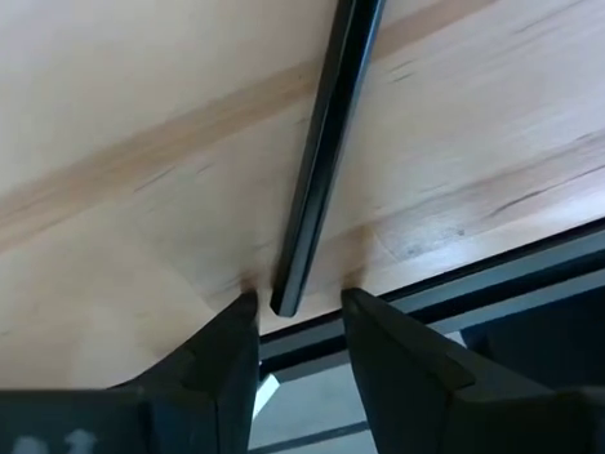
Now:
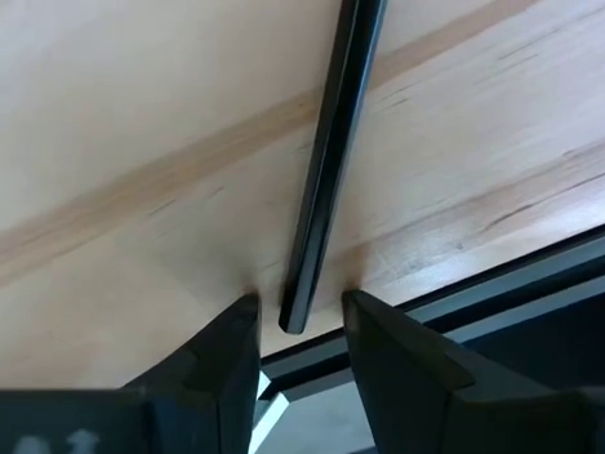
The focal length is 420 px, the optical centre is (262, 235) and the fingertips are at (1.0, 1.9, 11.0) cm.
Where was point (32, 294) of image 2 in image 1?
[18, 263]
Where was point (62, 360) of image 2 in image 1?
[53, 336]
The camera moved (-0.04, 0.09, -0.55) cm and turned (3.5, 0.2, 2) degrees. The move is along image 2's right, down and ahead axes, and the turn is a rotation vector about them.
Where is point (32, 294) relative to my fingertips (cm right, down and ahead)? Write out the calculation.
Same point in image 1: (18, 263)
Lens distortion: small, but there's too little parallax to triangulate reliably
Depth: about 9.8 cm
Right of the camera = (x - centre x) * depth / focal length = (32 - 262) * 9.8 / 420 = -5.4 cm
Down from the camera = (y - centre y) * depth / focal length = (294 - 235) * 9.8 / 420 = 1.4 cm
From the fingertips = (right, down, depth) - fingertips = (-5.4, 1.4, 9.8) - (1.0, 1.9, 11.0) = (-6.4, -0.5, -1.2) cm
If I closed now, would that point be between the fingertips? no
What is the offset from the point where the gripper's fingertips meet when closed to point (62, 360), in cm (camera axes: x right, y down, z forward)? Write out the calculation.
Same point in image 1: (53, 336)
Lens distortion: small, but there's too little parallax to triangulate reliably
Depth: about 10.9 cm
Right of the camera = (x - centre x) * depth / focal length = (62 - 262) * 10.9 / 420 = -5.2 cm
Down from the camera = (y - centre y) * depth / focal length = (360 - 235) * 10.9 / 420 = 3.2 cm
From the fingertips = (right, down, depth) - fingertips = (-5.2, 3.2, 10.9) - (1.0, 1.9, 11.0) = (-6.2, 1.3, -0.1) cm
If I closed now, would that point be between the fingertips? no
